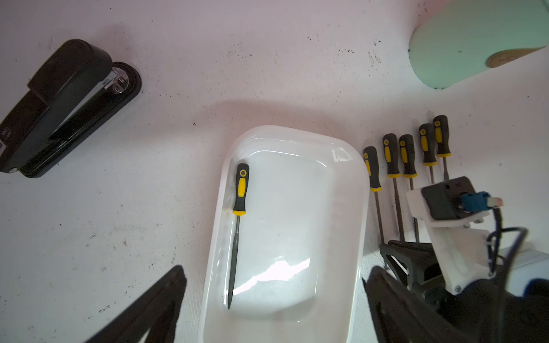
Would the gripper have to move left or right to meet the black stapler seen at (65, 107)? Left for the black stapler seen at (65, 107).
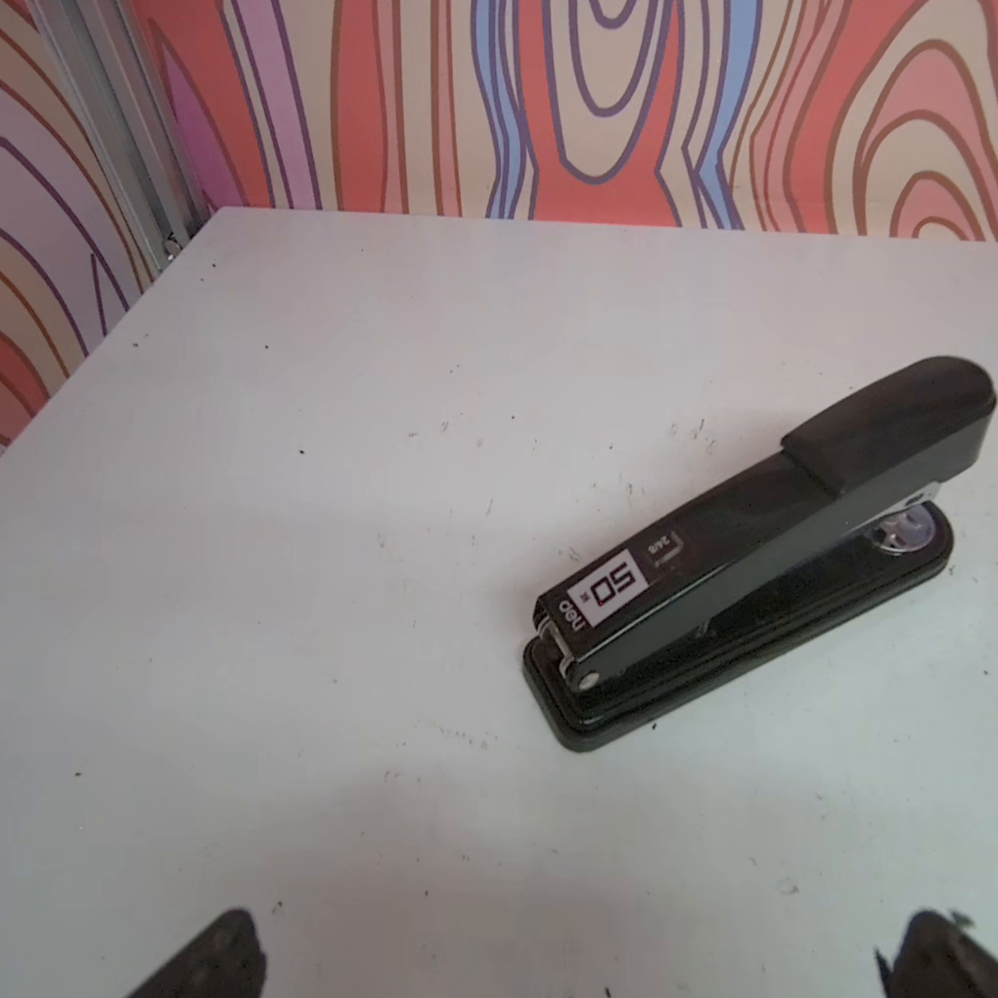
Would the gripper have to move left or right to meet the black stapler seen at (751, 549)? Right for the black stapler seen at (751, 549).
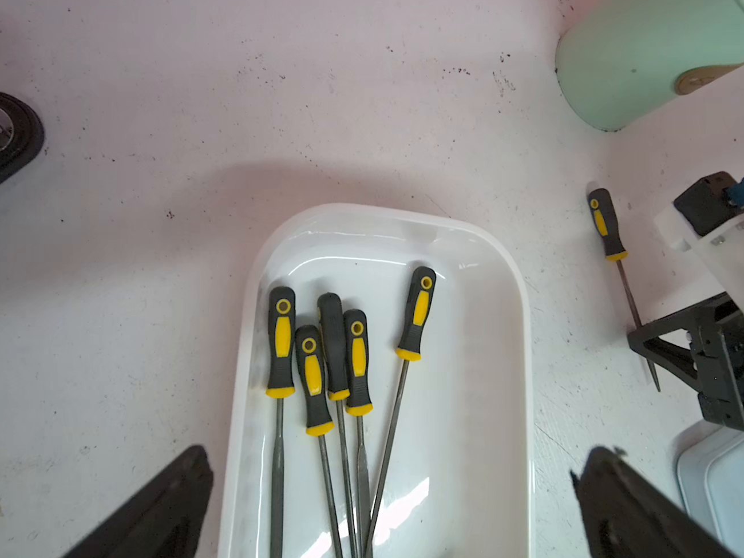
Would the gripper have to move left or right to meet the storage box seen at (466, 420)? Right for the storage box seen at (466, 420).
